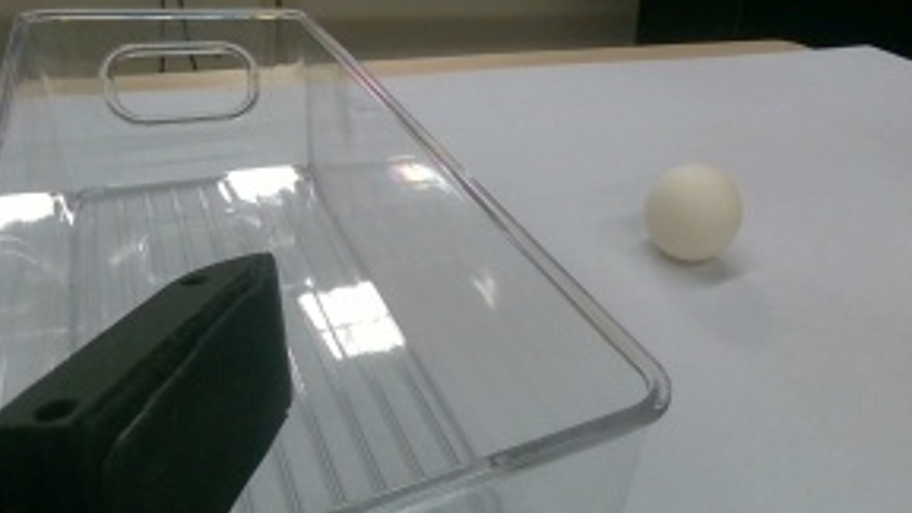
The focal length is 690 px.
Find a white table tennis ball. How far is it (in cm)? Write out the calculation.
Position in the image: (691, 207)
Opposite edges: (693, 166), (693, 261)
Size in pixels = 261 - 166 = 95 px
Actual size ~ 3.8 cm
Distance = focal length * actual size / size in pixels = 690 * 3.8 / 95 = 27.6 cm
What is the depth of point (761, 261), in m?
0.30
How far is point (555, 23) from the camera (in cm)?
177.1
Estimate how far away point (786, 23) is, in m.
1.32
